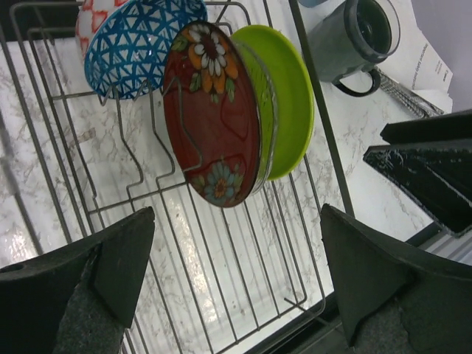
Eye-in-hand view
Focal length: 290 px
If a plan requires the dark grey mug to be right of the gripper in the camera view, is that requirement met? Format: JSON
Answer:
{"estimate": "yes"}
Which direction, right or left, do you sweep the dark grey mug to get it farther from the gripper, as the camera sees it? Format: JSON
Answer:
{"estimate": "right"}
